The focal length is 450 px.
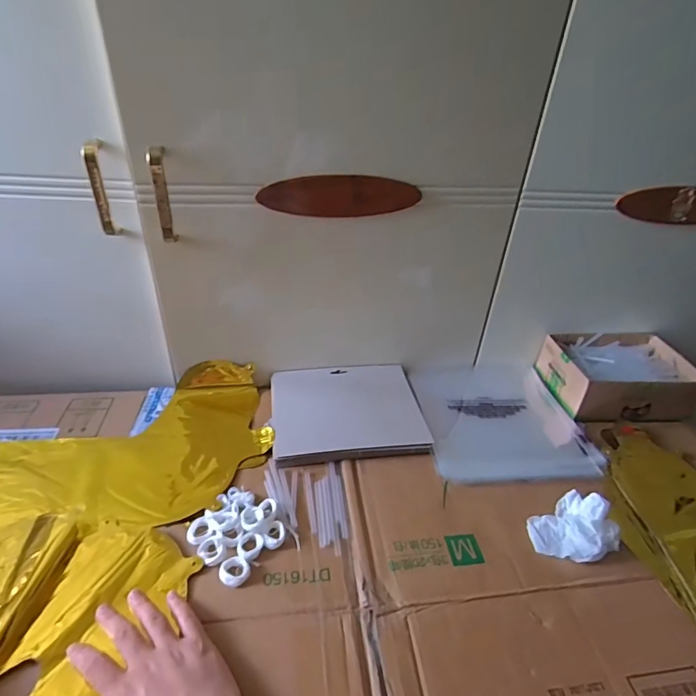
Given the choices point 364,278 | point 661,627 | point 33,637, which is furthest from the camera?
point 364,278

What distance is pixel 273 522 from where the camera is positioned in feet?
1.55

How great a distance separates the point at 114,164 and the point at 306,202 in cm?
21.3

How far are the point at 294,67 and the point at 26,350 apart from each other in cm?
55.1

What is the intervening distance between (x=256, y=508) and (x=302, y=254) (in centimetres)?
39.2

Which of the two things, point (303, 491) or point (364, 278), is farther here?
point (364, 278)

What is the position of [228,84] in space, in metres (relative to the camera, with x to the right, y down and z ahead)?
(-0.176, -0.387, 0.661)

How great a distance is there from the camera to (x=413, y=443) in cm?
57.2

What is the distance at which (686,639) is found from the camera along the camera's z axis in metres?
0.41

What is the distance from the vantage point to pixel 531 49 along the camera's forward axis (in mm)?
501

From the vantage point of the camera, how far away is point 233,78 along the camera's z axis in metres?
0.66

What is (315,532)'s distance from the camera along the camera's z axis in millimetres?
474

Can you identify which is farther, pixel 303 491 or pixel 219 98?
pixel 219 98

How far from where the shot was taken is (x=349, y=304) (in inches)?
28.05

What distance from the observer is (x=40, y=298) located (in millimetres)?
626

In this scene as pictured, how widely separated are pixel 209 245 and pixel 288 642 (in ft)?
1.75

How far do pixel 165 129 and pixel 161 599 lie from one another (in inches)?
25.13

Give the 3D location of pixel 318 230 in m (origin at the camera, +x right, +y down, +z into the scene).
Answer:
(-0.045, -0.180, 0.689)

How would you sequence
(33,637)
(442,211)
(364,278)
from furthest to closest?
(364,278) → (442,211) → (33,637)

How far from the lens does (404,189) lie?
1.792ft

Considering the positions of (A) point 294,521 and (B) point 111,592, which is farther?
(A) point 294,521

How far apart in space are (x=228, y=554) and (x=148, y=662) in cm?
11.0

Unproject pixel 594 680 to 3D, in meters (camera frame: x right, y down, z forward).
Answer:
(0.209, 0.282, 0.381)
